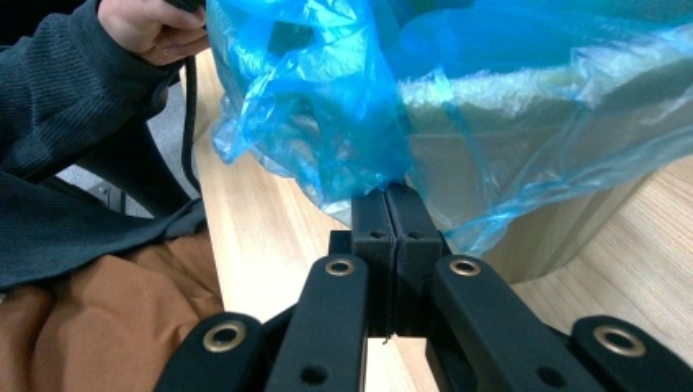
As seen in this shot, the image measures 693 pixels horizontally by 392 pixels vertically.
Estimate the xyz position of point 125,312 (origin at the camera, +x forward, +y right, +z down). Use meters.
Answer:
(0.312, -0.196, 0.104)

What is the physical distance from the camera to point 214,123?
1.438ft

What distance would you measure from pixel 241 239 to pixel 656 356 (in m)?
0.310

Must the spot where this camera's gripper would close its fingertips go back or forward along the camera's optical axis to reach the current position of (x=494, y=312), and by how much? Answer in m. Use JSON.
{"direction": "back", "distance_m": 0.054}

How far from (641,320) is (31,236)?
1.687ft

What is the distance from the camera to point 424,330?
82 millimetres

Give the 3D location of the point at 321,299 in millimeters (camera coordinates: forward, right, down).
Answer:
(63, -4, 19)

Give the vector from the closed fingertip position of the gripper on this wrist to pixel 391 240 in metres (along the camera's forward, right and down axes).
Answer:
(-0.034, 0.001, 0.003)

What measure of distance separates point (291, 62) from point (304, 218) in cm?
23.9

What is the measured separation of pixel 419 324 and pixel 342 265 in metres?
0.025

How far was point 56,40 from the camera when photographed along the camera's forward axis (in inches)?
12.40

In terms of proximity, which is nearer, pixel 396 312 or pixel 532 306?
pixel 396 312

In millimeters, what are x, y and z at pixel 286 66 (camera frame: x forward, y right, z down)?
(84, -14, -31)

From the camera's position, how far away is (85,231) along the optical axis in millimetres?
405

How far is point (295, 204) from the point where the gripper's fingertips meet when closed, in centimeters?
22.2

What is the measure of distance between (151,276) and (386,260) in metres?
0.323

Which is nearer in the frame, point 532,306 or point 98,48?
point 532,306

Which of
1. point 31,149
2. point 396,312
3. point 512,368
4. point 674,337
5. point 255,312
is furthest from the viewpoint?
point 31,149

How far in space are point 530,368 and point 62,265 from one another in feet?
1.378

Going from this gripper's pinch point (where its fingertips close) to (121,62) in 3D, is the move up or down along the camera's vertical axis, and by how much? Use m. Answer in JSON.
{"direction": "up", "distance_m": 0.123}

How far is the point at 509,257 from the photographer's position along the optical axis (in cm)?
19.9

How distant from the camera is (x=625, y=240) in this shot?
0.227m

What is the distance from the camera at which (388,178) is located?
102 mm

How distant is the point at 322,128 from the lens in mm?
89

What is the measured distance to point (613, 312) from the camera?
0.209 metres

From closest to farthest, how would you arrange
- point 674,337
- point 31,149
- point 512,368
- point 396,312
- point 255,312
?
1. point 512,368
2. point 396,312
3. point 674,337
4. point 255,312
5. point 31,149
